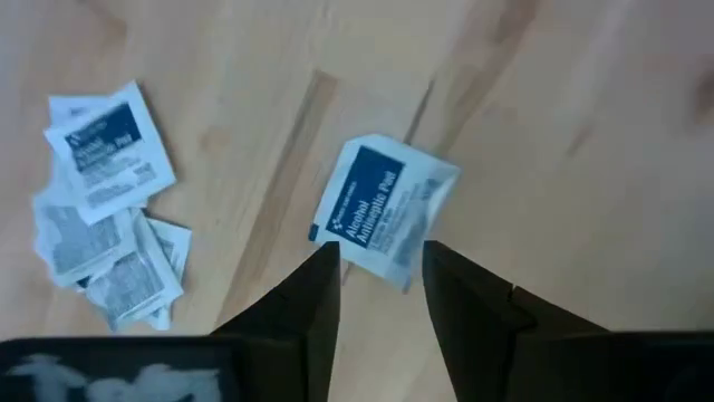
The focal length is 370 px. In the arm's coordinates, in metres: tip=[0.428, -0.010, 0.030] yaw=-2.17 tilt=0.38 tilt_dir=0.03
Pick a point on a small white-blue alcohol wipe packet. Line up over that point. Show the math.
Small white-blue alcohol wipe packet: at (391, 184)
Going straight down, the gripper lands at: (401, 244)
Offset right in the picture ≈ -0.004 m
Offset up in the picture ≈ 0.022 m
Picture right, in the arm's axes = (cos(yaw), sin(yaw)) = (cos(-2.17), sin(-2.17)) = (-0.564, -0.826)
Picture up, in the arm's axes = (-sin(yaw), cos(yaw)) = (0.826, -0.564)
Move = offset right × picture right + offset up × picture up = -0.004 × (-0.564, -0.826) + 0.022 × (0.826, -0.564) = (0.020, -0.009) m
Target = tip + move = (0.428, -0.010) + (0.020, -0.009) = (0.448, -0.019) m
Length of the move = √(0.020² + (-0.009)²) = 0.022 m
Lined up before moving (within 0.02 m)? 0.022 ≥ 0.02, so no
